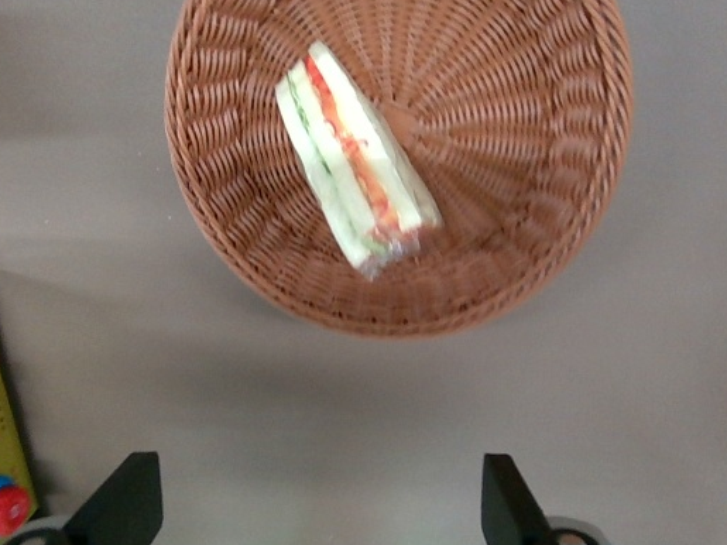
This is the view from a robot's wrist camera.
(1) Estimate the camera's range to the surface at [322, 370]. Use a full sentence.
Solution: The distance between the camera and the surface at [322, 370] comes out to 0.48 m.
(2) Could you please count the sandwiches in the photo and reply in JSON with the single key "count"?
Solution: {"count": 1}
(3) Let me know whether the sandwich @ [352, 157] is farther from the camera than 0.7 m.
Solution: No
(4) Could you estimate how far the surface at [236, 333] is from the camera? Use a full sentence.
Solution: The distance from the camera to the surface at [236, 333] is 0.47 m.
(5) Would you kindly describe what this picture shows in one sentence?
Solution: A wrapped sandwich with red and green filling lies in a round reddish-brown wicker basket on a plain grey surface, with two dark gripper fingers at the bottom edge and part of a yellow object with a red knob-like piece at the lower left.
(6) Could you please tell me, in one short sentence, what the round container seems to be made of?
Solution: It seems to be made of woven wicker.
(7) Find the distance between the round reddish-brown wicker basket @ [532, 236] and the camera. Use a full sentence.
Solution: The distance between the camera and the round reddish-brown wicker basket @ [532, 236] comes out to 0.39 m.
